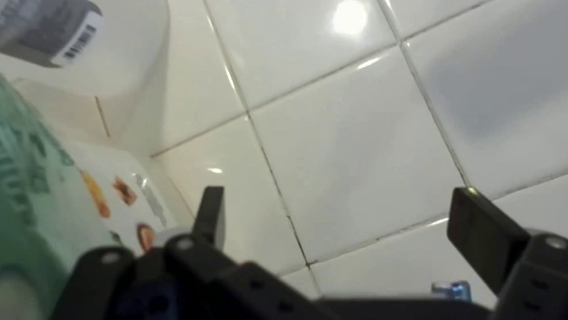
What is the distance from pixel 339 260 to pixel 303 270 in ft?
0.082

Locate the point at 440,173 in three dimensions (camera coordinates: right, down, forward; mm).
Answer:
(97, 8, 267)

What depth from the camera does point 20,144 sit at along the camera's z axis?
5.24 inches

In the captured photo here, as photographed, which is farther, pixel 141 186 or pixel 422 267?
pixel 422 267

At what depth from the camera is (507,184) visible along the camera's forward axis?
0.259 meters

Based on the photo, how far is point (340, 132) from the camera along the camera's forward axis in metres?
0.283

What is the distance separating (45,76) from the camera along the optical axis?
0.810 feet

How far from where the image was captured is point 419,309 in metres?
0.095

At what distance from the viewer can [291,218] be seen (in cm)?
28.6

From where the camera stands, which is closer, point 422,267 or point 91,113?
point 422,267

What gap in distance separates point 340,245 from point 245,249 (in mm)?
65

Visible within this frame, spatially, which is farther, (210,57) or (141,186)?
(210,57)

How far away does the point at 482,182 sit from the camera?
0.262 m

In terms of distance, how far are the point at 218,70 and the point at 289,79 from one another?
0.055 metres

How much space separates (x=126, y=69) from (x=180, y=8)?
2.59 inches

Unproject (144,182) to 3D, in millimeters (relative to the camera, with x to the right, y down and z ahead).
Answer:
(-83, 13, 247)

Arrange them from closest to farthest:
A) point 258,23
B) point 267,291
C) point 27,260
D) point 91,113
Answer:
point 267,291 < point 27,260 < point 258,23 < point 91,113

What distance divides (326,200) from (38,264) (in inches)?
7.62

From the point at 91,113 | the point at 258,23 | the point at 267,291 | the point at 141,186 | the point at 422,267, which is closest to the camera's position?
the point at 267,291

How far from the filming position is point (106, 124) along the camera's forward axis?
0.324 meters

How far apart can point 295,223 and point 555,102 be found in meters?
0.172

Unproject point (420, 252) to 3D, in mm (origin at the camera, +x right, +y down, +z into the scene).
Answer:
(84, 57, 267)

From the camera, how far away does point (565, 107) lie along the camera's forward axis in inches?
10.03
